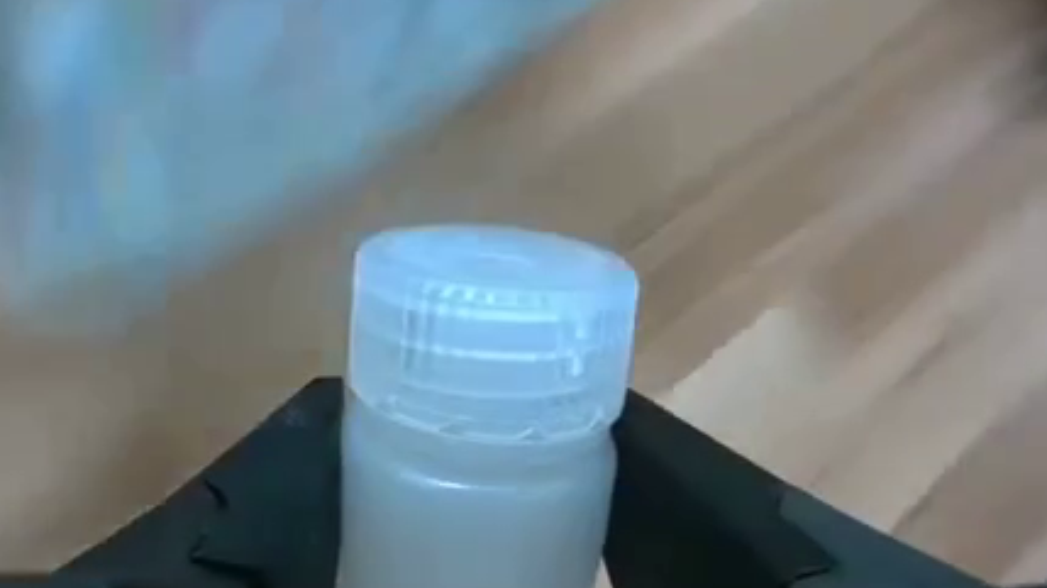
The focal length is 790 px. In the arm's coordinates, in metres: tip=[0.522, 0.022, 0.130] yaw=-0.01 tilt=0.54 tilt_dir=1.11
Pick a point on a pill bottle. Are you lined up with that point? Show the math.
Pill bottle: pixel (486, 455)
Going straight down, the gripper lands at: (479, 425)
Offset right in the picture ~ -0.008 m
Offset up in the picture ~ -0.002 m
Picture right, in the arm's axes = (cos(yaw), sin(yaw)) = (cos(-0.01), sin(-0.01)) = (1.000, -0.010)
Picture up, in the arm's axes = (-sin(yaw), cos(yaw)) = (0.010, 1.000)
Move = offset right * picture right + offset up * picture up = -0.008 * (1.000, -0.010) + (-0.002) * (0.010, 1.000) = (-0.008, -0.002) m
Goal = tip + move = (0.522, 0.022) + (-0.008, -0.002) = (0.514, 0.020) m
Distance to move = sqrt((-0.008)**2 + (-0.002)**2) = 0.008 m
Lined up (within 0.02 m)? 0.008 < 0.02, so yes
